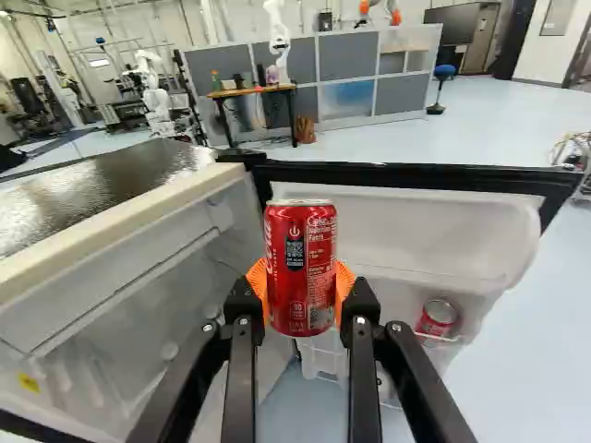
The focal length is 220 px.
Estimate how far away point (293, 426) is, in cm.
71.3
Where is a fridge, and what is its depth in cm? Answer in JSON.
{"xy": [157, 217], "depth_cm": 30.9}
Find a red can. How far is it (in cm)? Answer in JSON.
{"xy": [300, 300], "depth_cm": 16.4}
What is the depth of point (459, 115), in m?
3.528
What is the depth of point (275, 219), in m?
0.156
